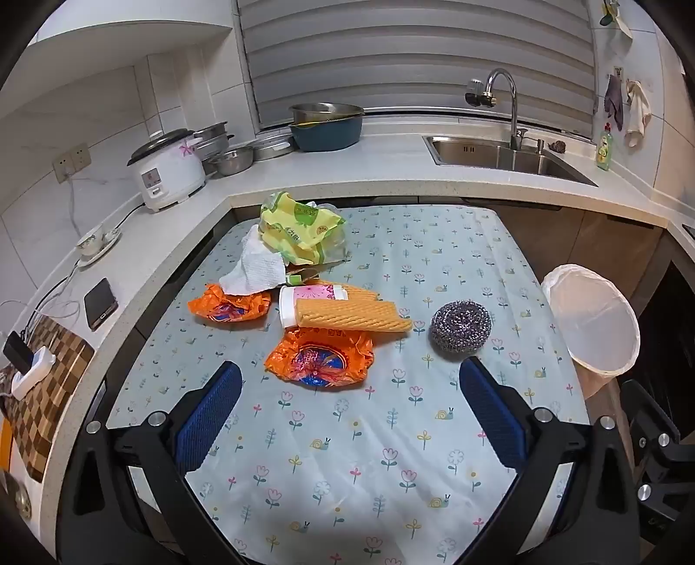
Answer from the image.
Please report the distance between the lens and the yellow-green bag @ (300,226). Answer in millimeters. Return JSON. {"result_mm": 452}
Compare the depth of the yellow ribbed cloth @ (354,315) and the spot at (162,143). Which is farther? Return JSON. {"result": "spot at (162,143)"}
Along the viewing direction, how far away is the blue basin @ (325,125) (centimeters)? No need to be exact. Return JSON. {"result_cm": 77}
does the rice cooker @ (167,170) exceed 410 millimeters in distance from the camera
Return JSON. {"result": true}
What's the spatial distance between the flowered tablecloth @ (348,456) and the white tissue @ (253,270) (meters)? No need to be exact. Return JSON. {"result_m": 0.30}
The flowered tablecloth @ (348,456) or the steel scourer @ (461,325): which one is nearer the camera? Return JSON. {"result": "flowered tablecloth"}
